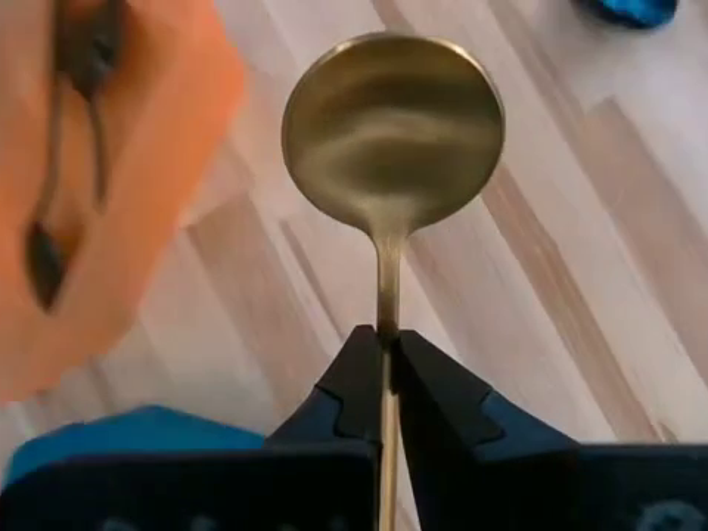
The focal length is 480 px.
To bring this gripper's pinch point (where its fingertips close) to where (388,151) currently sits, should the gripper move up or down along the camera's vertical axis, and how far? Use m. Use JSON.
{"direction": "up", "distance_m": 0.040}

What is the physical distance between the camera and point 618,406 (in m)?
0.214

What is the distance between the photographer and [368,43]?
0.081 meters

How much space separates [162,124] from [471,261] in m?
0.168

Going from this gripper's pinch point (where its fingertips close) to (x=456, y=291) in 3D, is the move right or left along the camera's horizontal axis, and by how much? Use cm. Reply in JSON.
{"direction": "right", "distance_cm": 3.7}

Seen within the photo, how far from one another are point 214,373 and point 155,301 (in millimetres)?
48

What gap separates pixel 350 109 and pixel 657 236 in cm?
18.2

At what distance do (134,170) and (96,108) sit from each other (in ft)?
0.122

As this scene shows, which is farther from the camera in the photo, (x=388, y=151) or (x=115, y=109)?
(x=115, y=109)

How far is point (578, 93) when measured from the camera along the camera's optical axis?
21.2 centimetres

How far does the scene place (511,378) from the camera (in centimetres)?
22.1

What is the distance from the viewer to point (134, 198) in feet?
0.804

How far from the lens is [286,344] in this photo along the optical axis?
236mm

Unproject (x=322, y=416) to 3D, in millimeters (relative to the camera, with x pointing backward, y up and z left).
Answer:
(-66, -21, 4)

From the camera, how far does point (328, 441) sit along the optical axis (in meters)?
0.059

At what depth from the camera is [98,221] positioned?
0.811 ft

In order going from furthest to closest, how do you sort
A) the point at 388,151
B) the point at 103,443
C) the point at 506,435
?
the point at 103,443, the point at 388,151, the point at 506,435

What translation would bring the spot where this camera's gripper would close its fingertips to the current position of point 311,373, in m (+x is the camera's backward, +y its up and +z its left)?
(-0.126, -0.035, 0.031)

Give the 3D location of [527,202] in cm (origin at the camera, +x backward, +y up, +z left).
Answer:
(-21.7, 2.8, -7.9)

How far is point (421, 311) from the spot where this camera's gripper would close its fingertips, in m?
0.119

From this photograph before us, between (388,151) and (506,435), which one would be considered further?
(388,151)

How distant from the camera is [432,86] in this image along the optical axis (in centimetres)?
8.5

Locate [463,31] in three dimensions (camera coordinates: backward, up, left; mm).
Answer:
(-218, 107, -50)

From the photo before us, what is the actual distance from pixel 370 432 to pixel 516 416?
0.83 inches

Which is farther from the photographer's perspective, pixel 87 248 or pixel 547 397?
pixel 87 248

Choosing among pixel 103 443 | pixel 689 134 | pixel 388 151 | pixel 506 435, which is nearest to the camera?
pixel 506 435

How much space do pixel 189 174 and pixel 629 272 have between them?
213 mm
